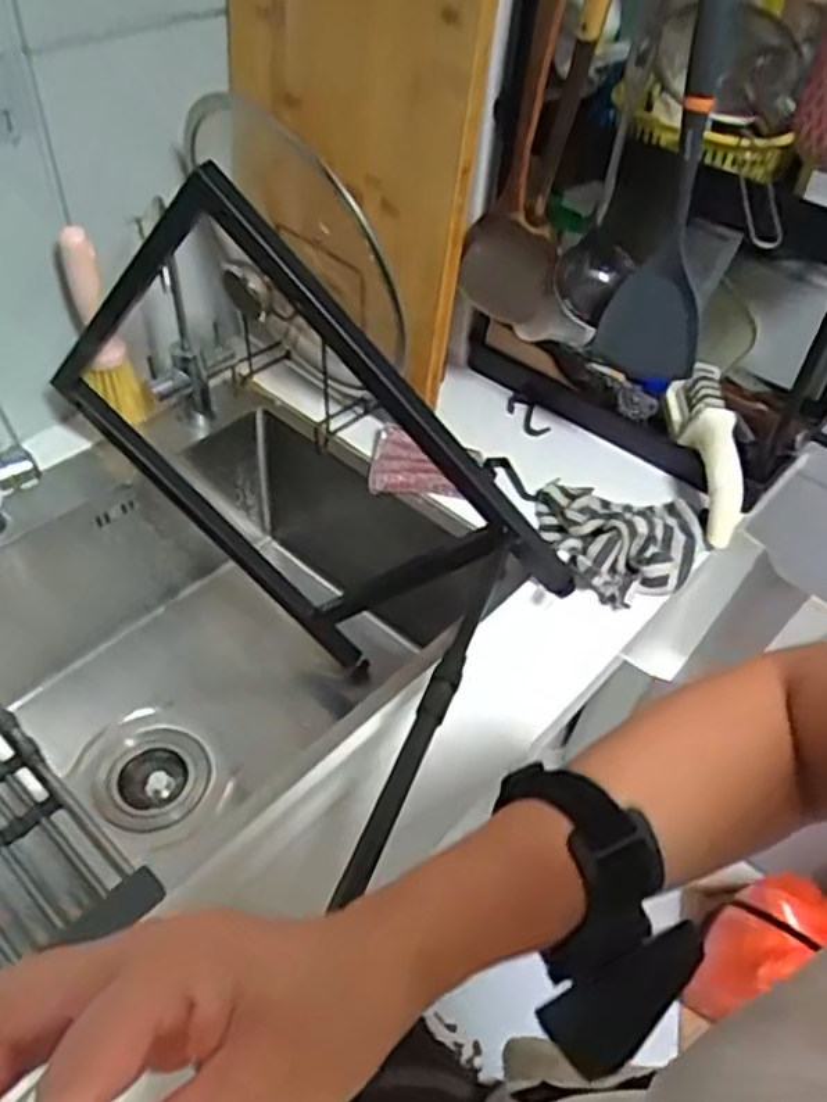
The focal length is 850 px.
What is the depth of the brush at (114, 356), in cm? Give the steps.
Opposite edges: (61, 230), (139, 426)
Physical span across the line of sight ≈ 21.0 cm
Apparent span = √((139 - 61)² + (426 - 230)²) = 211 px
Depth = focal length × physical span / apparent span = 850 × 21.0 / 211 = 84.6 cm
